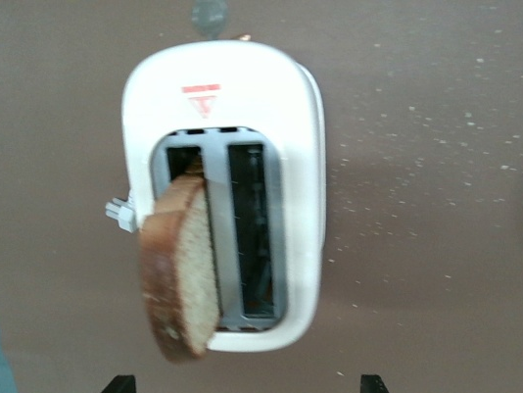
Would swinging the camera left bring the bread slice @ (x=179, y=289) closer to the middle of the image?
Answer:
Yes.
With sorted(objs, key=lambda o: -o.x), would the bread slice @ (x=179, y=289) appear after or before a detection at the image's centre column?
Answer:
After.
